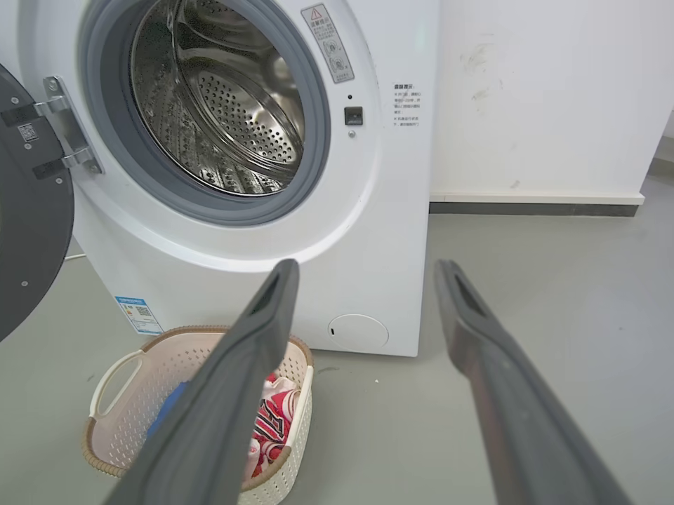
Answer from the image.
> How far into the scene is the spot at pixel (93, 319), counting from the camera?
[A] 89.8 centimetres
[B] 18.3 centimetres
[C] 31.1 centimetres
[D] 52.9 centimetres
A
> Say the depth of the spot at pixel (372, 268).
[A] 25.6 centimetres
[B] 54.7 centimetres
B
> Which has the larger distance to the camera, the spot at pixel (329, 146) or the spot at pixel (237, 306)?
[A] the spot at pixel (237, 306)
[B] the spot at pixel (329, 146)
A
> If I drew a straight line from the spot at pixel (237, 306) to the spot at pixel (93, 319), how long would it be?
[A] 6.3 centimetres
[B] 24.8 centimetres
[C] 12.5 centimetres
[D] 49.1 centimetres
D
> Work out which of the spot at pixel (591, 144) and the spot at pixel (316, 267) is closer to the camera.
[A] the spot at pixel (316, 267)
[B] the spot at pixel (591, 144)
A
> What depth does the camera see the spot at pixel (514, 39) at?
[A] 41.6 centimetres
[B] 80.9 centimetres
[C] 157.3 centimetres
B
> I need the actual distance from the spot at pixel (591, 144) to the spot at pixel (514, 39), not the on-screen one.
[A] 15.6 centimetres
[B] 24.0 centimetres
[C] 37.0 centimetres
C
